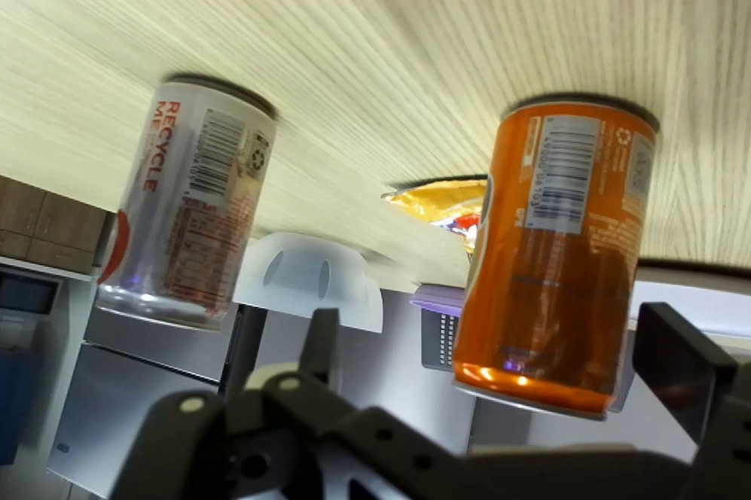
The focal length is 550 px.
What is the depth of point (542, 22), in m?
0.133
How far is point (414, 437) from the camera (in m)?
0.092
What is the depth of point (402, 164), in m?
0.258
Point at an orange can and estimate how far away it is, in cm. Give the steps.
Position in the image: (538, 343)
Edges: (528, 407), (581, 94)
Span in pixels = √((581 − 528)² + (407 − 94)²) = 317 px
Physical span ≈ 9.4 cm
Distance from the camera = focal length × physical span ÷ span in pixels = 550 × 9.4 ÷ 317 = 16.3 cm
